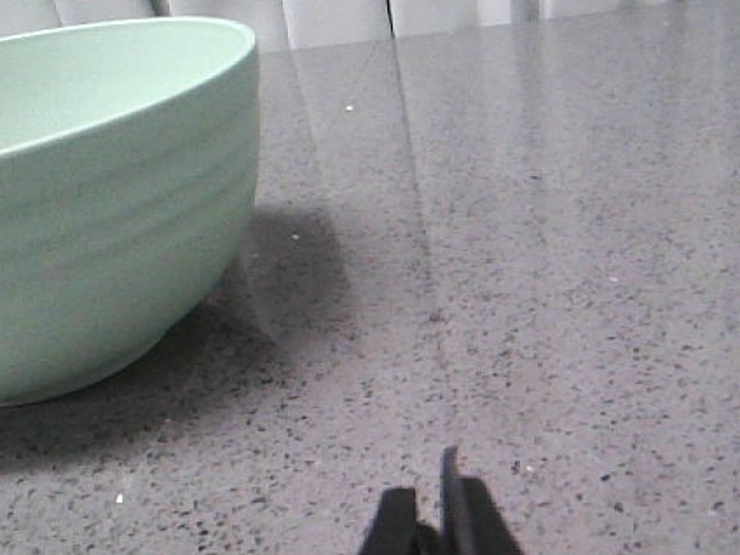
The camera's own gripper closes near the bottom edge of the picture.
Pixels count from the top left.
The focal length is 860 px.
### Estimate the distance from the camera to the bowl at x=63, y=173.
21.9 cm

### left or right of the jaws: the bowl
Left

